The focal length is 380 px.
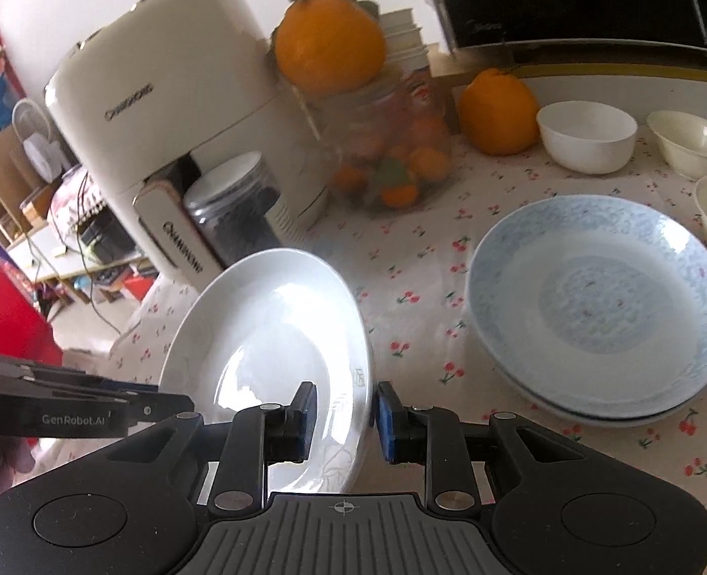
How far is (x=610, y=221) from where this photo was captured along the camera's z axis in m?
0.23

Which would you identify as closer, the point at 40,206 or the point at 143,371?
the point at 143,371

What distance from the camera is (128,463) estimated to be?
59 millimetres

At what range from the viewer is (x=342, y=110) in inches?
12.38

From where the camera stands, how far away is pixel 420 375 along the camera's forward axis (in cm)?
22.9

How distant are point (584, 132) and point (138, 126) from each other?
0.45m

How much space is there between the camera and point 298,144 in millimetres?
330

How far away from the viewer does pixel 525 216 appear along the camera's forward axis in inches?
9.84

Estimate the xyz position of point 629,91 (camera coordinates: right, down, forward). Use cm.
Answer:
(35.9, -25.8, 34.4)

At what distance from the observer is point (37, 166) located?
87.3 cm

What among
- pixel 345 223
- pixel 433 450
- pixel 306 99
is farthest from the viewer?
pixel 345 223

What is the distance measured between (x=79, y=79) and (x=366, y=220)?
310 millimetres

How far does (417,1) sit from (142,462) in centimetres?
51.2

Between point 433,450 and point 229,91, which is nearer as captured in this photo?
point 433,450

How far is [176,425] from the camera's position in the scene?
7.9 centimetres

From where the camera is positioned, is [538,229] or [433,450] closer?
[433,450]

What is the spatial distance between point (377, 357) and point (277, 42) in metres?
0.28

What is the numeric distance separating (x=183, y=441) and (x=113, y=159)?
319mm

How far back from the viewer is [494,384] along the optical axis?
0.21 m

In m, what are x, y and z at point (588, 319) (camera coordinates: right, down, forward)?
(0.152, 0.019, 0.209)

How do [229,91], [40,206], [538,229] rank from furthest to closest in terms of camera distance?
[40,206]
[229,91]
[538,229]

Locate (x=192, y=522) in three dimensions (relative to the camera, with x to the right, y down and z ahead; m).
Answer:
(-0.025, 0.037, 0.047)

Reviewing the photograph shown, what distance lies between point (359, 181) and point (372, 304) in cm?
13.6
